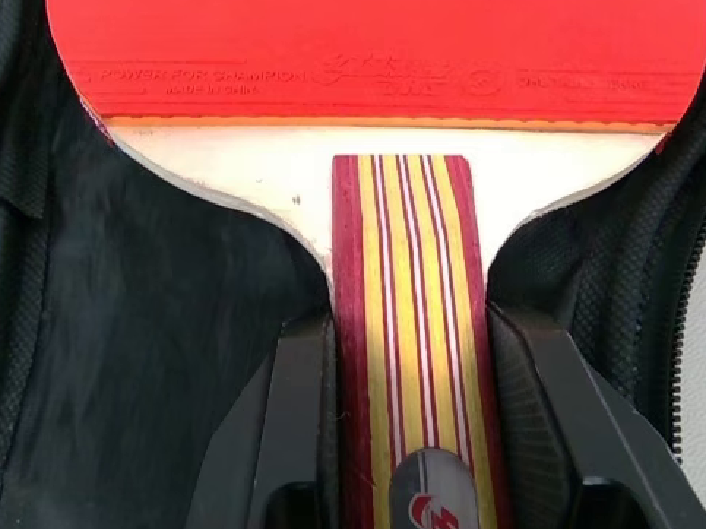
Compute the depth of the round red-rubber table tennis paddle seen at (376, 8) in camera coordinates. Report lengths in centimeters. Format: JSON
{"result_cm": 12.0}

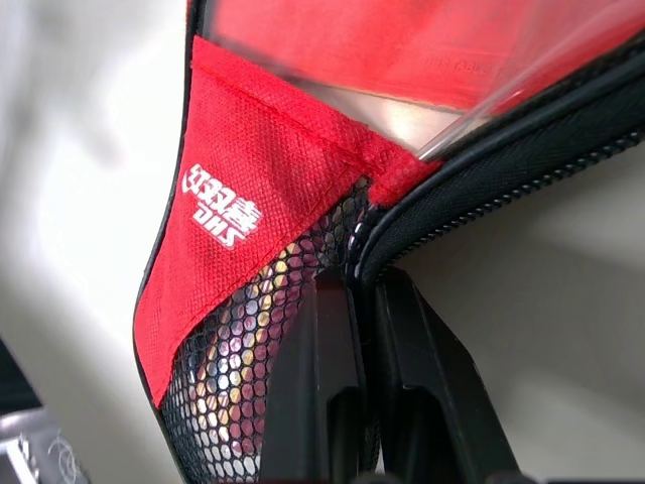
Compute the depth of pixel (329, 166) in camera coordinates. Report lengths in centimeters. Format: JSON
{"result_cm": 9.4}

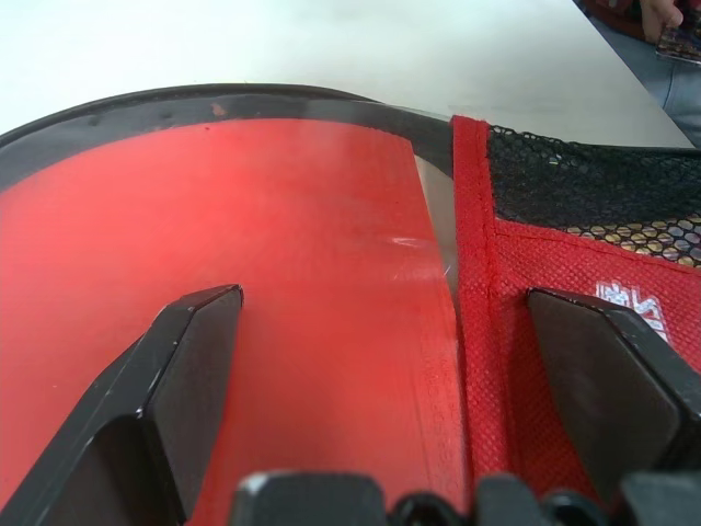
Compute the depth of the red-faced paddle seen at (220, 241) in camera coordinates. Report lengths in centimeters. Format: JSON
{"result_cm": 12.5}

